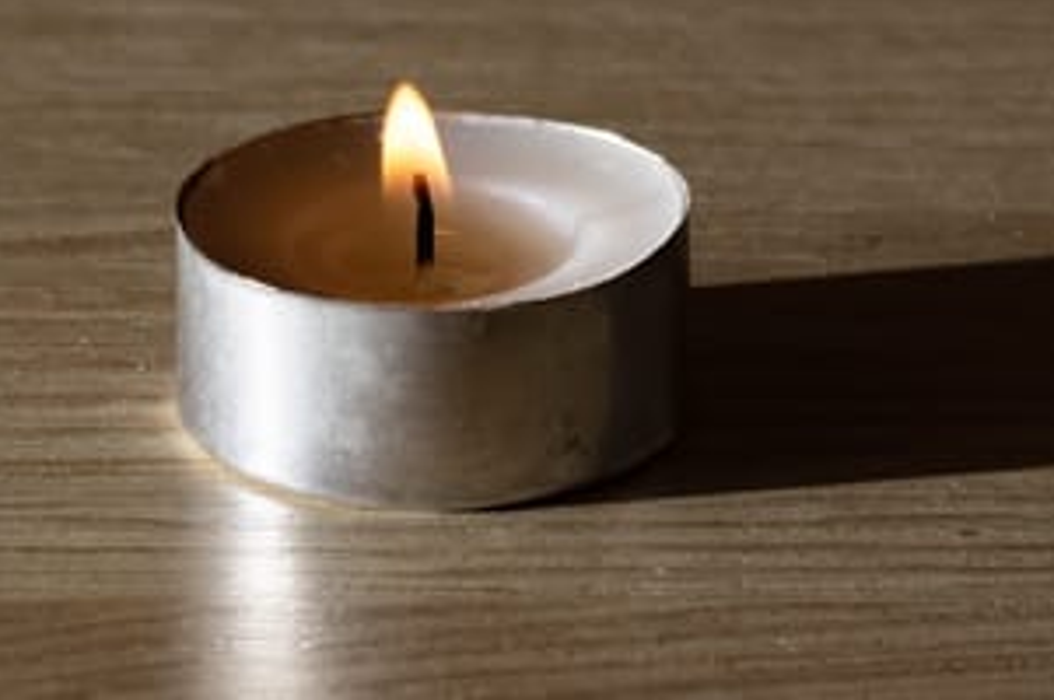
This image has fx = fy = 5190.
* **depth of the white wax:** 40.9cm
* **nearer of the aluminum candle holder and pixel <176, 138>:** the aluminum candle holder
* **est. distance the aluminum candle holder at <439, 334> to the candle holder rim at <439, 306>:** 1.0cm
* **which farther pixel <491, 386> vs pixel <887, 103>:** pixel <887, 103>
* **the candle holder rim range from camera:** 38.6cm
* **pixel <803, 295> distance to camera:** 42.6cm
* **the white wax at <481, 229> distance from pixel <803, 295>:** 3.1cm
